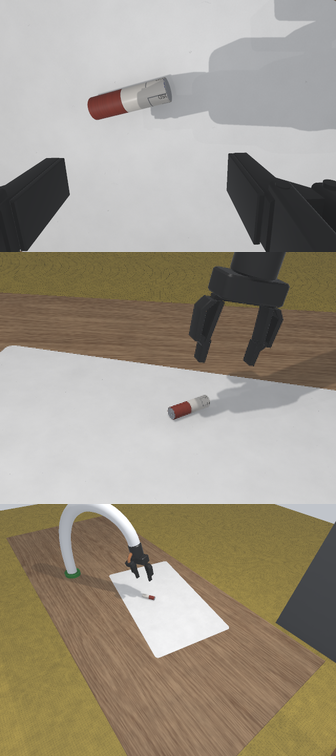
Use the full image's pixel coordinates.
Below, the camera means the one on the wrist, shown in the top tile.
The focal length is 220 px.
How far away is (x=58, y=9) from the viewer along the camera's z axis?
18.9 centimetres

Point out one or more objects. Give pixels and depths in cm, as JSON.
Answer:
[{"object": "battery", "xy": [130, 99], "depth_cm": 18.0}]

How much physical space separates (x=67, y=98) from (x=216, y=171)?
0.157 m

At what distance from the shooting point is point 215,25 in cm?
17.1

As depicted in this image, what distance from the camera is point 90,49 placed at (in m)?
0.194

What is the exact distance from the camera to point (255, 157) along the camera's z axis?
7.77 inches

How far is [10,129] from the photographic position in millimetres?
237

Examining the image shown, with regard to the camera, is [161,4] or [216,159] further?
[216,159]

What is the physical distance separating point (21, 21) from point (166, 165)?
0.185 m

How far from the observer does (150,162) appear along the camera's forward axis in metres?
0.218

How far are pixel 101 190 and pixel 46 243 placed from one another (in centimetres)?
12.2

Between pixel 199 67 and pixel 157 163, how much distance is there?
3.89 inches

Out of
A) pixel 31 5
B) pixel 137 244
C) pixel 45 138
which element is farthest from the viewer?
pixel 137 244

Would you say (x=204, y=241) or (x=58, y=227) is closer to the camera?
(x=204, y=241)

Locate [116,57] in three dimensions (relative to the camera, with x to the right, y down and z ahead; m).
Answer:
(-0.044, -0.060, 0.192)

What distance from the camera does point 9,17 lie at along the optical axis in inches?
7.83

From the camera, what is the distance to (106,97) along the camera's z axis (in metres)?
0.186

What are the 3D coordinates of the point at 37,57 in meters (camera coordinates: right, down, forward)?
(-0.121, -0.063, 0.206)
